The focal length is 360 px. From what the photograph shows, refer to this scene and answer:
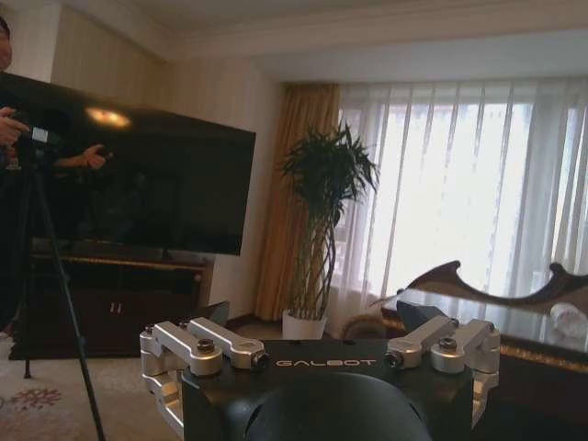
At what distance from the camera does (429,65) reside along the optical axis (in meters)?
2.588

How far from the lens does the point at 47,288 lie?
2.091m

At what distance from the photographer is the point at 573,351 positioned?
2.325 ft

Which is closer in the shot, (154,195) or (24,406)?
(24,406)

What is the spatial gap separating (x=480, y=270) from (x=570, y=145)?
1106 mm

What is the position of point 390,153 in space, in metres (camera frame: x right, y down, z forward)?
(0.828, -0.607, 3.131)

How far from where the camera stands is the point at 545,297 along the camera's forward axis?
2.120 meters

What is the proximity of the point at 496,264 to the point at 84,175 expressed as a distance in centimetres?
295.8

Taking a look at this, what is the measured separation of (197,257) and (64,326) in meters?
0.975

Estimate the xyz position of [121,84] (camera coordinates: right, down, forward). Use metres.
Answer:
(-1.364, -1.098, 2.820)

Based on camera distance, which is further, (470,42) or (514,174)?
(514,174)

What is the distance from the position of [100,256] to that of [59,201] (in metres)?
0.410

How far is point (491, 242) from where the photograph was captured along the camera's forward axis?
2.776 m

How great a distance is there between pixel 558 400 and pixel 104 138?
2465mm

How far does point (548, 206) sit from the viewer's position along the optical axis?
2.649 metres

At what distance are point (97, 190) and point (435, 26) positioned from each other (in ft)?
7.568

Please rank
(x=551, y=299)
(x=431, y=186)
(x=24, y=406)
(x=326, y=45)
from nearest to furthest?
(x=24, y=406), (x=551, y=299), (x=326, y=45), (x=431, y=186)

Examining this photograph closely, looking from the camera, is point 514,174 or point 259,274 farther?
point 259,274

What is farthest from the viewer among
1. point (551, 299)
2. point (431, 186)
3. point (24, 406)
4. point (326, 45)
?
point (431, 186)

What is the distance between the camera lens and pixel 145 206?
2.371m

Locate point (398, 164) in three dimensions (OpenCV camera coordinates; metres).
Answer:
(0.882, -0.506, 3.099)

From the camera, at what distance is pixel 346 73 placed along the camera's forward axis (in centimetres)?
290.6

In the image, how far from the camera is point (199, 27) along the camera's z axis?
2862 mm
